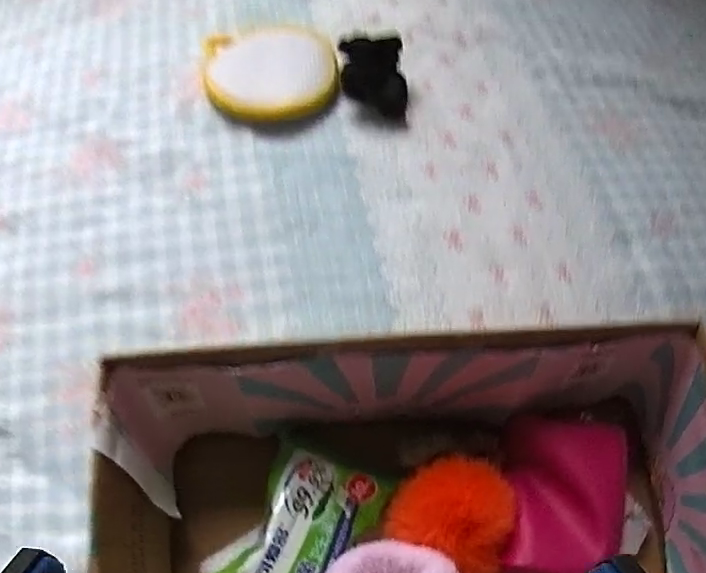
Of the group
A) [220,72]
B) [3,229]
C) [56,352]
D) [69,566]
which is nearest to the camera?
[69,566]

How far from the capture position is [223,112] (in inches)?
18.20

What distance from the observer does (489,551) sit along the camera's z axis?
27.6cm

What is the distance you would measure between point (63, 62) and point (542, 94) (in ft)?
1.367

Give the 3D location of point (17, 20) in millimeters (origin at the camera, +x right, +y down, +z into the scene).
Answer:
(-334, -288, 527)

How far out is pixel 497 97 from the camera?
1.590ft

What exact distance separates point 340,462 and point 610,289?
0.739 ft

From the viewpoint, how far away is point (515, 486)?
12.07 inches

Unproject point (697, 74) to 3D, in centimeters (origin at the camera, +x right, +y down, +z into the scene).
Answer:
(34.0, -22.4, 52.4)

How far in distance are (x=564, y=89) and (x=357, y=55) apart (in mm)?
181

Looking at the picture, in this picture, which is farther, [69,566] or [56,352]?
[56,352]

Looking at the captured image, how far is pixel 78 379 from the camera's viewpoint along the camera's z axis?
35.8 centimetres

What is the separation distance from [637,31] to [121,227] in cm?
51.9

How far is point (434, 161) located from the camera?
44.8cm

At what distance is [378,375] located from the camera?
30.0 centimetres

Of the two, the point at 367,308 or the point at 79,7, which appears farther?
the point at 79,7

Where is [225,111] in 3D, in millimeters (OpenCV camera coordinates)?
(-97, -138, 462)

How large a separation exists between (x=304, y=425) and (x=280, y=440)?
0.069 feet

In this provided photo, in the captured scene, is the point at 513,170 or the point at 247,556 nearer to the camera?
the point at 247,556

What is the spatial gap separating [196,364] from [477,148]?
28.3 cm

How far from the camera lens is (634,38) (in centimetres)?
54.0

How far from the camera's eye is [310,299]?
0.392 metres

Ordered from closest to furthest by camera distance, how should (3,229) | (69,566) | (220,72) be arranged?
1. (69,566)
2. (3,229)
3. (220,72)
